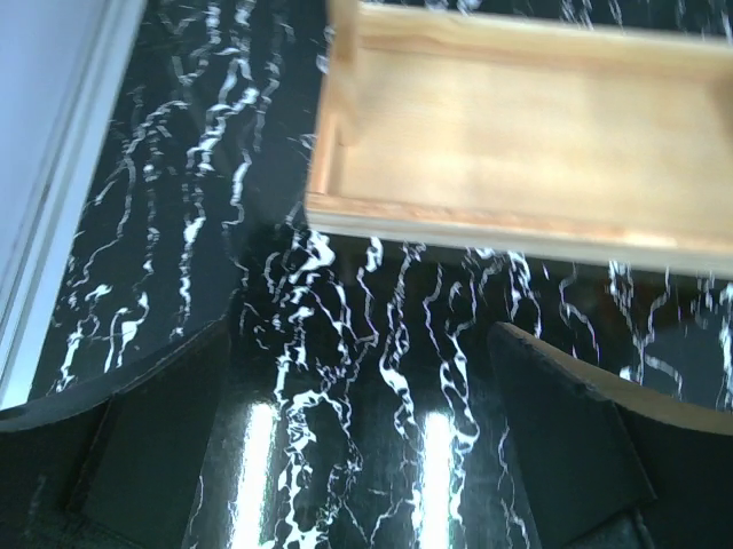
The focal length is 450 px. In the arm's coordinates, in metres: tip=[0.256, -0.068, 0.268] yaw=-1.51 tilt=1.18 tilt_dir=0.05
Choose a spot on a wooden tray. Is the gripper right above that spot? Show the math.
Wooden tray: at (515, 150)
Spot straight below the gripper: (351, 389)
Offset right in the picture ≈ 0.165 m
Offset up in the picture ≈ 0.244 m
Picture right, in the arm's axes = (cos(yaw), sin(yaw)) = (cos(-1.51), sin(-1.51)) = (0.061, -0.998)
Picture up, in the arm's axes = (-sin(yaw), cos(yaw)) = (0.998, 0.061)
Move = offset right × picture right + offset up × picture up = 0.165 × (0.061, -0.998) + 0.244 × (0.998, 0.061) = (0.254, -0.150) m
Goal = tip + move = (0.256, -0.068) + (0.254, -0.150) = (0.510, -0.218) m
Length of the move = √(0.254² + (-0.150)²) = 0.295 m
Lined up (within 0.02 m)? 0.295 ≥ 0.02, so no
